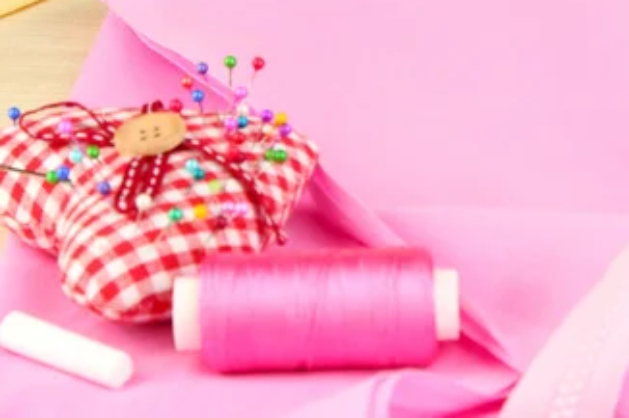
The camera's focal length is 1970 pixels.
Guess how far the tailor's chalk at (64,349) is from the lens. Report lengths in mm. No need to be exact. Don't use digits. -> six hundred nine millimetres
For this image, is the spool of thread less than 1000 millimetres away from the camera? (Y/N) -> Y
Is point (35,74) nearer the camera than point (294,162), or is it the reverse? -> point (294,162)
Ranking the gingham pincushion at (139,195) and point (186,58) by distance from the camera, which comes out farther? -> point (186,58)
